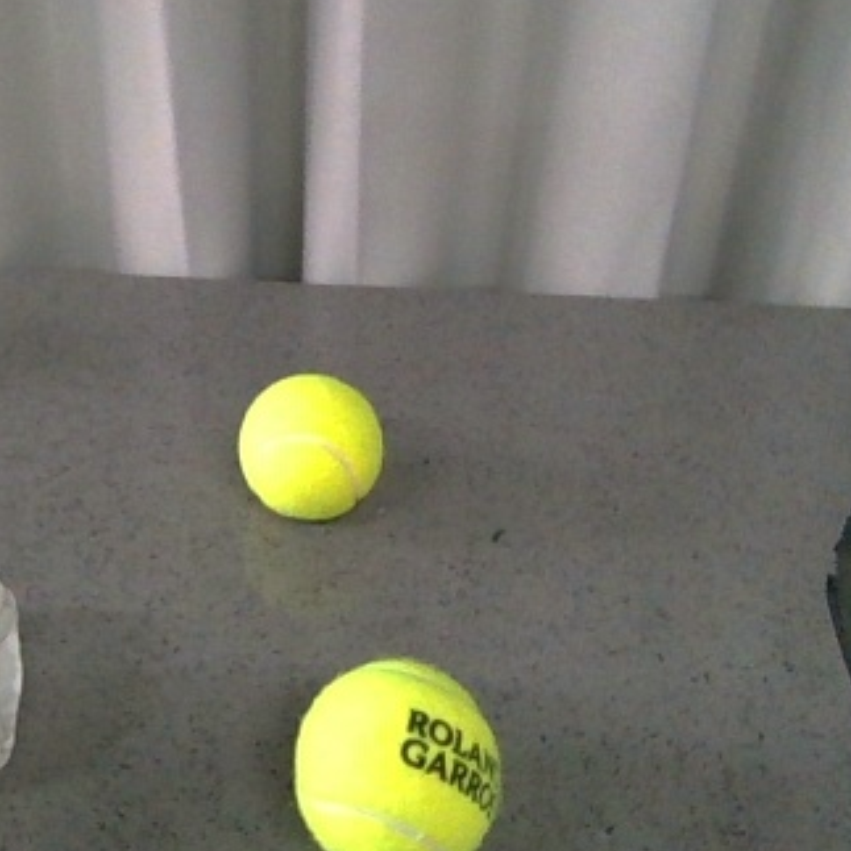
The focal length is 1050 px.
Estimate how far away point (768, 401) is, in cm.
59.8
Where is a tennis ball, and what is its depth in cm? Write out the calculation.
Pixel: (399, 754)
Edge pixels: (296, 771), (499, 771)
Apparent span = 499 - 296 = 203 px
Real span ~ 6.5 cm
Distance = focal length * real span / apparent span = 1050 * 6.5 / 203 = 33.6 cm
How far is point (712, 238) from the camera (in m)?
0.713
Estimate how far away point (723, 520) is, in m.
0.508
